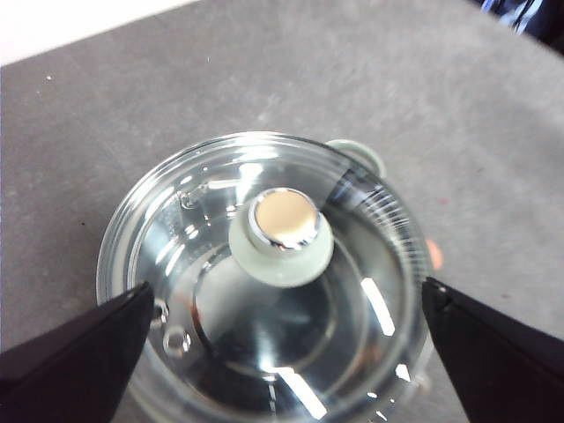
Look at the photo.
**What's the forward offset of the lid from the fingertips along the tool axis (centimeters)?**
10.7 cm

